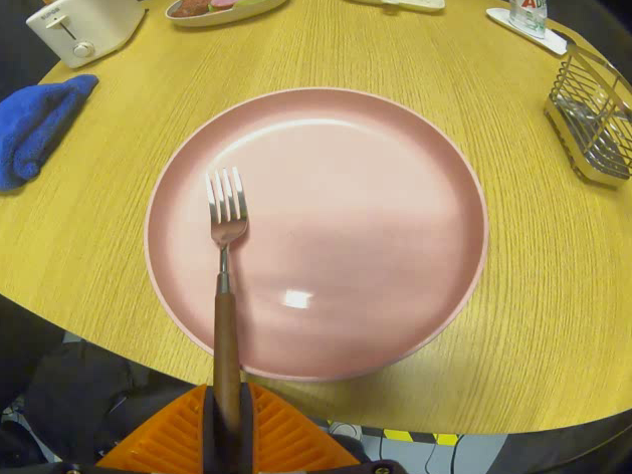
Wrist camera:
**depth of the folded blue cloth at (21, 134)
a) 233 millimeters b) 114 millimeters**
a

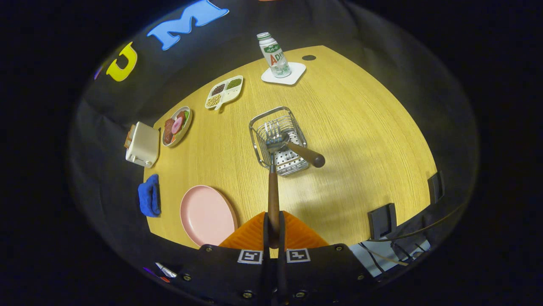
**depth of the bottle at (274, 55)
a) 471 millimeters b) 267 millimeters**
b

